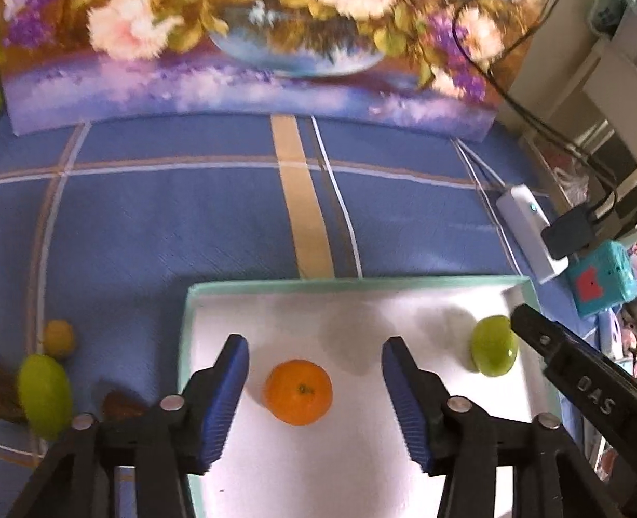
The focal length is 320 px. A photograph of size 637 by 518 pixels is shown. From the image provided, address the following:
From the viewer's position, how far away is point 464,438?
0.202ft

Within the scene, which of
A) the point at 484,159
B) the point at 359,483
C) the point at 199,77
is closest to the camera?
the point at 359,483

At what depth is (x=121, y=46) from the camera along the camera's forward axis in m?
0.190

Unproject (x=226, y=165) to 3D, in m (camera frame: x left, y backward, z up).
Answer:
(0.076, -0.247, 0.077)

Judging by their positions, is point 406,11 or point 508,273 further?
point 508,273

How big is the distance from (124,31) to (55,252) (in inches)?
7.49

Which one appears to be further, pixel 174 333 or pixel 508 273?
pixel 508 273

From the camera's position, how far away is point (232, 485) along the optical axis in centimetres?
14.7

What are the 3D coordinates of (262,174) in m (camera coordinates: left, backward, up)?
(0.045, -0.251, 0.069)

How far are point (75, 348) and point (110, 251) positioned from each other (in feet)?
0.236

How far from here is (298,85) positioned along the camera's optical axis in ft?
0.902

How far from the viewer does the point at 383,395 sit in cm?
19.8

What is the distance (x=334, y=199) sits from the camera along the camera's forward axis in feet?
0.844

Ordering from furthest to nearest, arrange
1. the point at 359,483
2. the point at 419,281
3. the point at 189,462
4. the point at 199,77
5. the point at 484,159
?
the point at 484,159 → the point at 199,77 → the point at 419,281 → the point at 359,483 → the point at 189,462

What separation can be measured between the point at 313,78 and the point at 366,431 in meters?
0.301

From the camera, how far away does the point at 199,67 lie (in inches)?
9.18

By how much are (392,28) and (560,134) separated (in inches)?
16.80

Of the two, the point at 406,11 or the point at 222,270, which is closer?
the point at 222,270

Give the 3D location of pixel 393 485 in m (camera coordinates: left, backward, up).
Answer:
(-0.051, -0.170, -0.151)

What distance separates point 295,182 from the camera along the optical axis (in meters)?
0.254

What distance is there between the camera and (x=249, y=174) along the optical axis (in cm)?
24.8

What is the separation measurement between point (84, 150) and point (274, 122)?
18.4 centimetres

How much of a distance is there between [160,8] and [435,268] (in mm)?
325
